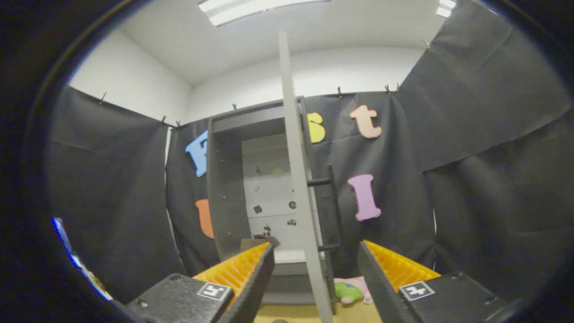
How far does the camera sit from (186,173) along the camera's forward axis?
46.18 inches

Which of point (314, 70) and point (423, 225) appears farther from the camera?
point (314, 70)

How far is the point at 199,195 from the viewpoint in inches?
43.21

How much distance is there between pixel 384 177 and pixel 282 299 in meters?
0.914

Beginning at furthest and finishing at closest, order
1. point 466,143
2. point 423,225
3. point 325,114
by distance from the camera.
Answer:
point 325,114
point 423,225
point 466,143

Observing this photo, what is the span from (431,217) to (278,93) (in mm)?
1549

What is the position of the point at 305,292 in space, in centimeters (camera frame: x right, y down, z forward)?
(5.2, 61.8, 55.8)

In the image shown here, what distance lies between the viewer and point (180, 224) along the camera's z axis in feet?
3.453

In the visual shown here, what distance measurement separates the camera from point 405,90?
2.965 ft

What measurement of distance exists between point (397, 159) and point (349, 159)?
1.024 ft

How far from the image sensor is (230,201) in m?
0.724

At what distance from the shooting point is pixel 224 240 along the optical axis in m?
0.584

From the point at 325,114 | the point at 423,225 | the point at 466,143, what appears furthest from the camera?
the point at 325,114

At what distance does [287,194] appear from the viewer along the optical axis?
2.731 feet

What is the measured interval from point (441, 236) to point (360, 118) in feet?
3.376

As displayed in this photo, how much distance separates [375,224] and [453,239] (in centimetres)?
52.5

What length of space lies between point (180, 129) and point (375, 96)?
5.081 feet

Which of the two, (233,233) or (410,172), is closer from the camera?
(233,233)

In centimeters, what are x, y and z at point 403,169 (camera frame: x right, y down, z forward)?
(70.1, 5.0, 93.3)

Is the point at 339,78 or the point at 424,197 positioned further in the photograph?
the point at 339,78

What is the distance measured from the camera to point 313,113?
3.889 ft

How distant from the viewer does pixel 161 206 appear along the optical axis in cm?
103.9

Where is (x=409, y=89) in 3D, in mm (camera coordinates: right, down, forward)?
(744, -545, 870)
